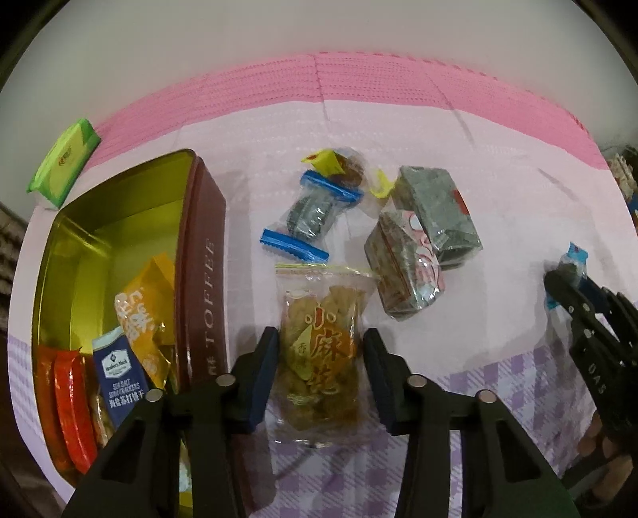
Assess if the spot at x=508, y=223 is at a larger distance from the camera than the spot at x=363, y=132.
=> no
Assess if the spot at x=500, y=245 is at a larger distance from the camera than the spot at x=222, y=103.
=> no
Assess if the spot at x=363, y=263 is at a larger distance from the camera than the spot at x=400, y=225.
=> yes
